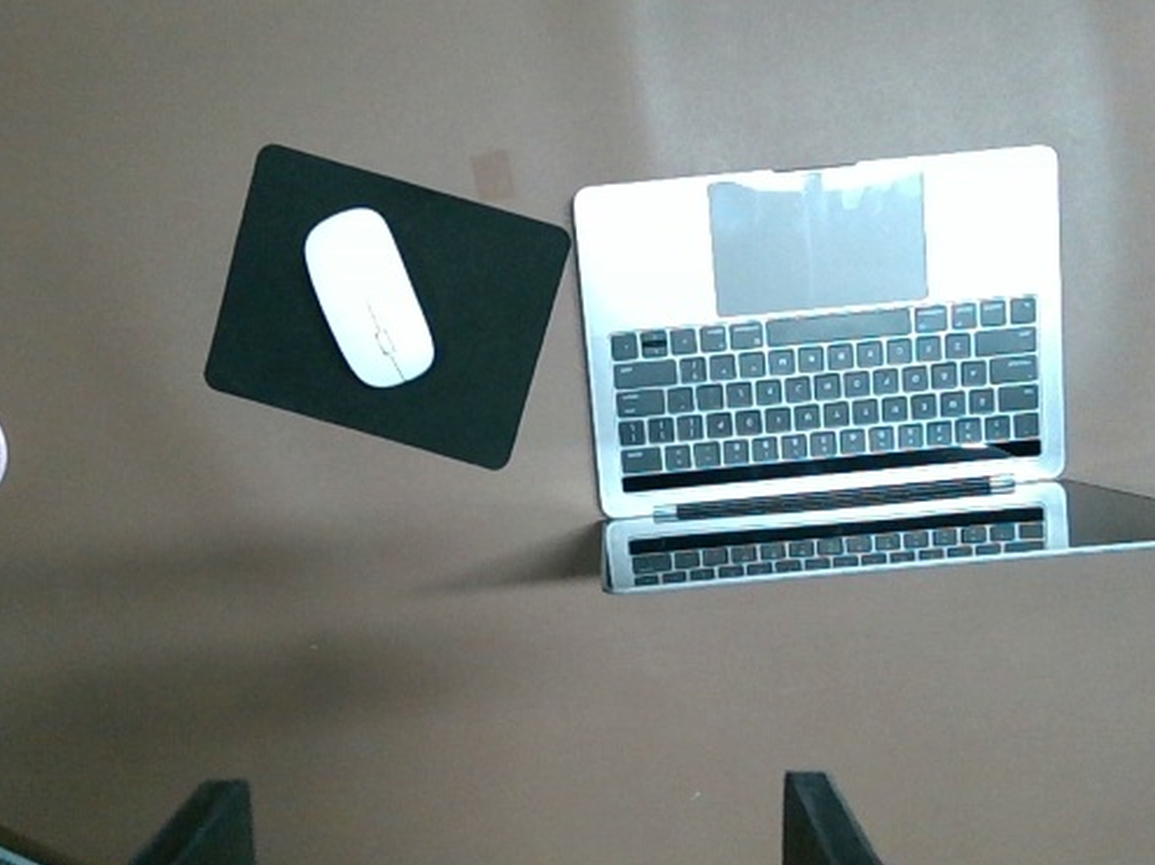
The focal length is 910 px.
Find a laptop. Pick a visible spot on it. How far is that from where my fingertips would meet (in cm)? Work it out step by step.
Where the fingertips would meet: at (522, 796), depth ≈ 16.4 cm
Laptop: at (829, 346), depth ≈ 57.5 cm
Forward = object depth - fingertip depth = 57.5 - 16.4 = 41.1 cm
Right of the fingertips ≈ 17.0 cm
Down from the fingertips ≈ -13.2 cm
Distance = √(forward² + right² + down²) = √(41.1² + 17.0² + (-13.2)²) = 46.4 cm
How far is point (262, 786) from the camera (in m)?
0.625
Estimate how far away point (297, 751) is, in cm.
62.1
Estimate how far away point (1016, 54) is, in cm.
55.7
